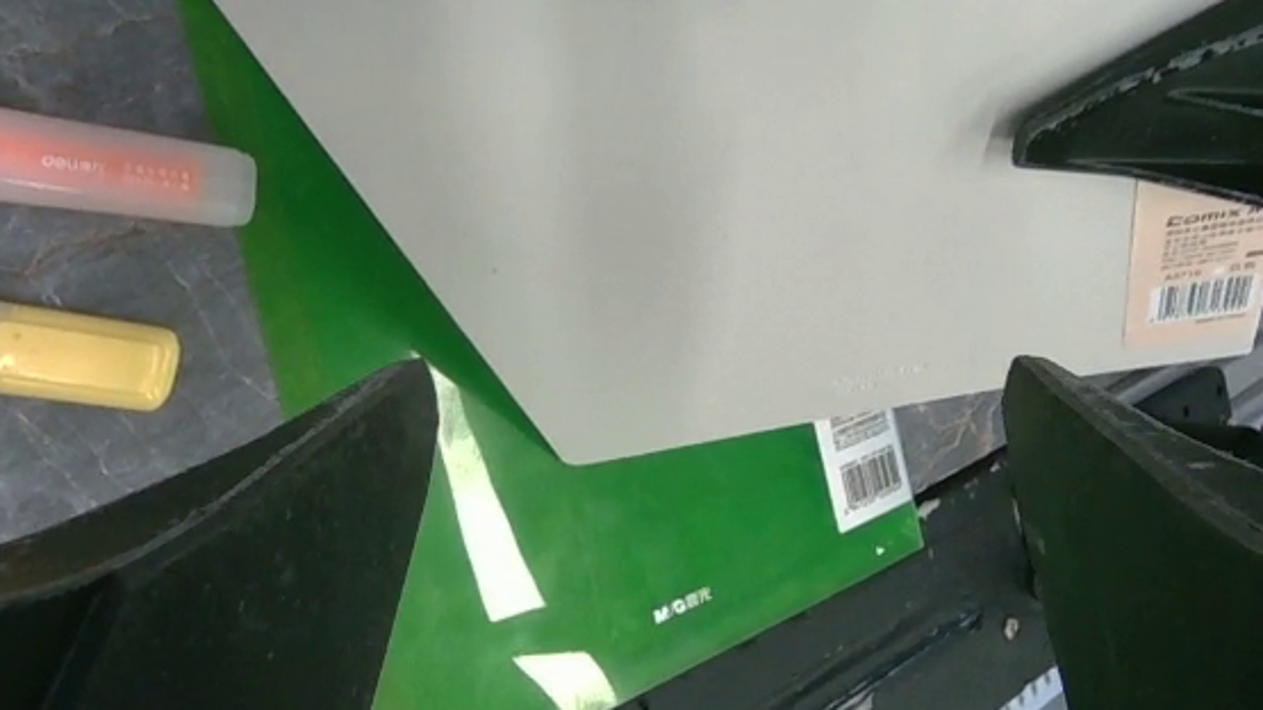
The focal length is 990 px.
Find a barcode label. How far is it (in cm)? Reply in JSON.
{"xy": [1209, 299], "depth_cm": 29.2}
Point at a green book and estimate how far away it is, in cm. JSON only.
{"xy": [599, 572], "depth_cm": 36.2}
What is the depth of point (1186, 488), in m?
0.094
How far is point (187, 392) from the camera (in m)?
0.291
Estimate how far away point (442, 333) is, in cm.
33.6
